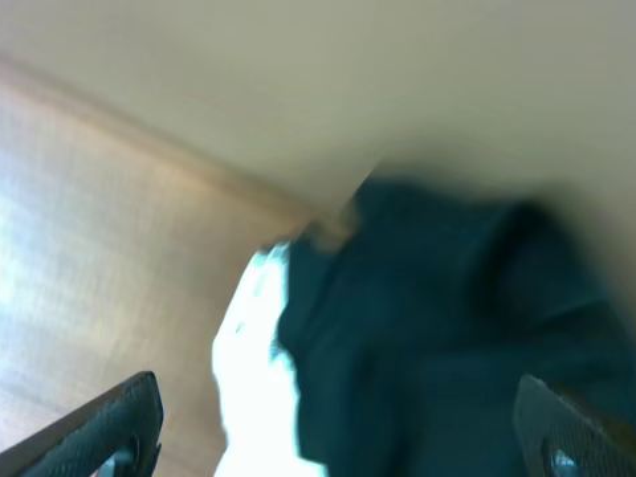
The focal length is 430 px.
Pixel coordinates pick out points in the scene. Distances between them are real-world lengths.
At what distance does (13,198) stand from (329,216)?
26.3 centimetres

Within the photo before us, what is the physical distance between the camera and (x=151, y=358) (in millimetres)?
344

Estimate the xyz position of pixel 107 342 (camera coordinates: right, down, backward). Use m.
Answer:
(-0.160, 0.080, -0.341)

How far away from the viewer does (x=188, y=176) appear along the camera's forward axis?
0.41 metres

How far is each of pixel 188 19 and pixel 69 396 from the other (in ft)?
0.89

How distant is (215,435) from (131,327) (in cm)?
10.6

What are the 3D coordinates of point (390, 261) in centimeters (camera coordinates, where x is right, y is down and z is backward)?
(4.2, 1.3, -24.8)

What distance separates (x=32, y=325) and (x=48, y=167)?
13.4 centimetres

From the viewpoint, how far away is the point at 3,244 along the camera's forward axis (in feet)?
1.14

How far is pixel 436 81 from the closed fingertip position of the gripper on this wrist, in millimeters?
188

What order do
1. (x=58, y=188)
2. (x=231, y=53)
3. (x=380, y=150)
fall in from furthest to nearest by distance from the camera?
(x=58, y=188), (x=380, y=150), (x=231, y=53)

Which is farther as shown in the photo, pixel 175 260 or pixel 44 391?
pixel 175 260

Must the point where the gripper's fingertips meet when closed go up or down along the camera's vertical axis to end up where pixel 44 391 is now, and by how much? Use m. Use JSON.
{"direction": "down", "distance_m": 0.075}

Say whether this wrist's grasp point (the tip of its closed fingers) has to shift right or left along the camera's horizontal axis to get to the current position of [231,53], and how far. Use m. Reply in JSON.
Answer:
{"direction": "left", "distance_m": 0.061}

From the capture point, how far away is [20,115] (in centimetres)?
38.8

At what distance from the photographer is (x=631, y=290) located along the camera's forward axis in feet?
1.09

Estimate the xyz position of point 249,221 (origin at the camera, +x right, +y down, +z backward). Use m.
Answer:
(-0.062, -0.015, -0.406)

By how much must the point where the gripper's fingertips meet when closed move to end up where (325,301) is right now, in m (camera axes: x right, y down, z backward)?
(-0.002, 0.002, -0.157)

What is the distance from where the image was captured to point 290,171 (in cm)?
37.4

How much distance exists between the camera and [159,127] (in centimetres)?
39.5

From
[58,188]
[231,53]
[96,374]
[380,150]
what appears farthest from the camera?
[58,188]

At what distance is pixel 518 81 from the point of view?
0.680 feet

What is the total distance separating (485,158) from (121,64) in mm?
272

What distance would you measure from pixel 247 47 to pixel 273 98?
0.135 feet

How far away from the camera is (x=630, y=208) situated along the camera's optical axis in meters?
0.25

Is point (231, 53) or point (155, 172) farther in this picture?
point (155, 172)

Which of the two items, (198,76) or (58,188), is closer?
(198,76)
